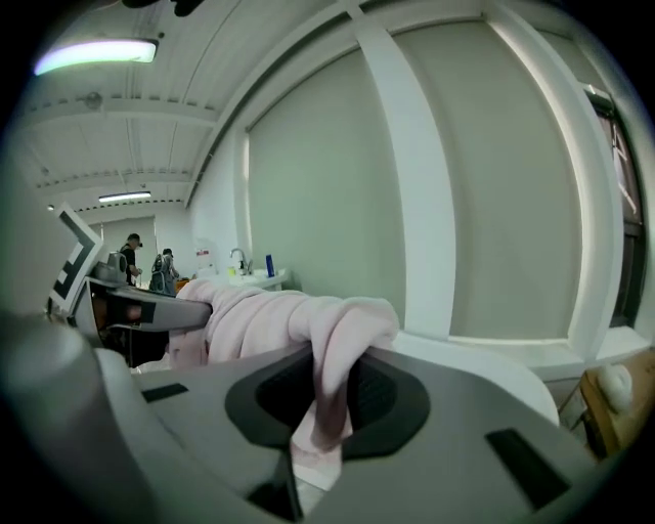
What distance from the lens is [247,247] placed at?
1589 millimetres

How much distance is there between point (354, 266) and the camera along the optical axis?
932mm

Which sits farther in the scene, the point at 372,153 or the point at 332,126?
the point at 332,126

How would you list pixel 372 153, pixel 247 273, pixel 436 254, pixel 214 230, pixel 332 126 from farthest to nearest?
pixel 214 230
pixel 247 273
pixel 332 126
pixel 372 153
pixel 436 254

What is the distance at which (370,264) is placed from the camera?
2.857 ft

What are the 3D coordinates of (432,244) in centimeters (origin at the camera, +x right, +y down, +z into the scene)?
(42.7, -9.9, 57.0)

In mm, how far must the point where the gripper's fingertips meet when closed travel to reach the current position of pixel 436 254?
653

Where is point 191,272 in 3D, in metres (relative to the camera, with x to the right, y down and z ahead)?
(-3.979, 0.138, 3.639)

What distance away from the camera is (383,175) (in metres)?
0.738

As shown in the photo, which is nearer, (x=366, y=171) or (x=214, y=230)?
(x=366, y=171)

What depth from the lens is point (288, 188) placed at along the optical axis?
3.794 ft

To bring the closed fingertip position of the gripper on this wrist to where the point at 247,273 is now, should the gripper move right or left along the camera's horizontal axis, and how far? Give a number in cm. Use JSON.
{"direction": "left", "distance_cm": 75.8}

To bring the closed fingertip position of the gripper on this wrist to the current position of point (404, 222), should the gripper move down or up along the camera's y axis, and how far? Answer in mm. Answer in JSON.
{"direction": "up", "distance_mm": 250}

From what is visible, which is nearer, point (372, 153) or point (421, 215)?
point (421, 215)

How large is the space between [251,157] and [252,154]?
0.037m

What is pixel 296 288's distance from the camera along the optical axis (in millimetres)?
1275

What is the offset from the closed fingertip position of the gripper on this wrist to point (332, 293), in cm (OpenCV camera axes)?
(2.8, 12.3, 95.8)

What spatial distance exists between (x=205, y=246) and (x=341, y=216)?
88.22 inches

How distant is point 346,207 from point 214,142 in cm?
252.9

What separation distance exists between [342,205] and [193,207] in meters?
4.013

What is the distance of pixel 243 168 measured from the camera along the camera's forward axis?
147.0 cm

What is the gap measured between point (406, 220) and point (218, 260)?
2410 mm

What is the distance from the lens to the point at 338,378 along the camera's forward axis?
0.077 metres

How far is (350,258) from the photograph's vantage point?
37.05 inches

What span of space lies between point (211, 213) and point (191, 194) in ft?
7.302

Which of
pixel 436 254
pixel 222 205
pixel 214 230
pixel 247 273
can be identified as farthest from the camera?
pixel 214 230

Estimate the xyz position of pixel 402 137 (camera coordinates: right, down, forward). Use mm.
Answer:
(331, -587, 538)
